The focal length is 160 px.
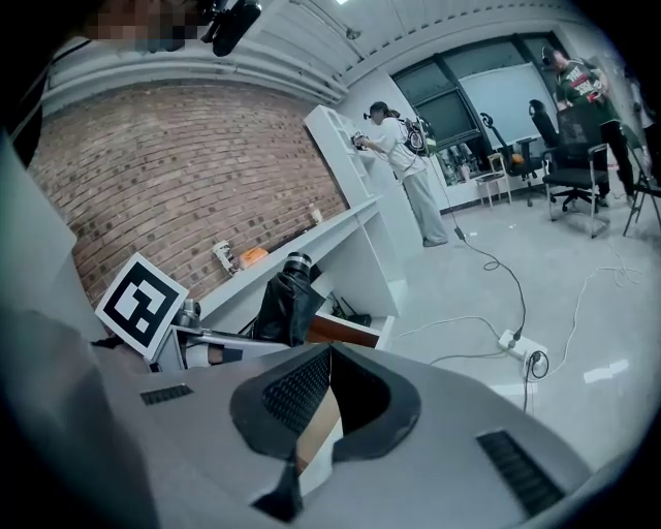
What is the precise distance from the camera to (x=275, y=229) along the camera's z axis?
1.03 metres

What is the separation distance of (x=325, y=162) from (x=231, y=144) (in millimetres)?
1039

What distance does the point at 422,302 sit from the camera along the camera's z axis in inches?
36.31

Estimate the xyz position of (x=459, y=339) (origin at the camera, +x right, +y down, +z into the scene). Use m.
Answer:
(0.612, 0.346, 0.582)

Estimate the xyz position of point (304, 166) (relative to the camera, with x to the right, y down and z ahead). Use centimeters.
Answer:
(-25.1, -95.1, 132.7)

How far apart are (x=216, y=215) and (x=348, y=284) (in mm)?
910

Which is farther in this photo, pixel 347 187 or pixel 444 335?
pixel 347 187

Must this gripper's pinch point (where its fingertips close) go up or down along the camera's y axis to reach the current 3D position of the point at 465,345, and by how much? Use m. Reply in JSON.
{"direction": "down", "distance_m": 0.307}

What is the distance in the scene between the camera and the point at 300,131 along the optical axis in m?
1.36

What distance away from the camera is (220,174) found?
77.8 cm

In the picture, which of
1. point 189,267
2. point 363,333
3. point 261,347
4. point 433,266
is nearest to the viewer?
point 261,347

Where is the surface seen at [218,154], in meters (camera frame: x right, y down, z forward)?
(-0.738, -0.740, 0.764)

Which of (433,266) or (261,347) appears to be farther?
(433,266)

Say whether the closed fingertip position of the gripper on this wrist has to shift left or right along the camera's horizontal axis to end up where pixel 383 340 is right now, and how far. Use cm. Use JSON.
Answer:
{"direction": "right", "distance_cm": 8.9}

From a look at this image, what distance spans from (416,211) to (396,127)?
84.2 cm

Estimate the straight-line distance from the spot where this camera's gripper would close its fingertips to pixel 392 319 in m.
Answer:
0.19

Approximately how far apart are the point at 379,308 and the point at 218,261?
100.0cm

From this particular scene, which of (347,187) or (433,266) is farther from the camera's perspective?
(347,187)

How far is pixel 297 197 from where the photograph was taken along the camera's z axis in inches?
47.99

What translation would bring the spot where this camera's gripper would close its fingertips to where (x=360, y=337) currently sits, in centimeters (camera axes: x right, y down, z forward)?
(7.4, 10.2, 21.7)

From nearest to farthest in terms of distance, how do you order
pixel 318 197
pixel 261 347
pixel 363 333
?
pixel 261 347
pixel 363 333
pixel 318 197

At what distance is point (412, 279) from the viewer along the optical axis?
1179mm

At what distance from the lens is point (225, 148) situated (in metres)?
0.80

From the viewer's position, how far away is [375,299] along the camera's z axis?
95.2 cm

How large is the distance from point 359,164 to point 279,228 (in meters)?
1.18

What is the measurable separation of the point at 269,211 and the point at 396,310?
106.7 cm

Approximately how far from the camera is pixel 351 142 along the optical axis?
4.785 ft
